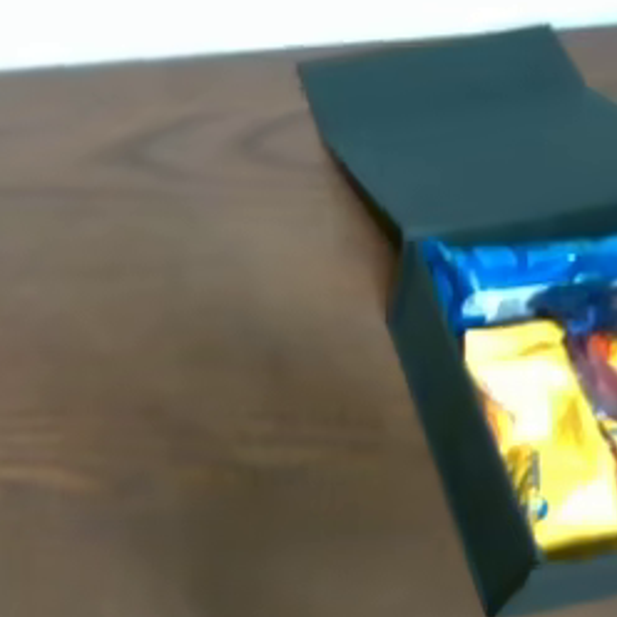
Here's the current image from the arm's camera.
The width across the yellow snack packet located at x=558, y=459 works out to 4.3 cm.
The longest visible dimension of the yellow snack packet located at x=558, y=459 is 10.7 cm.
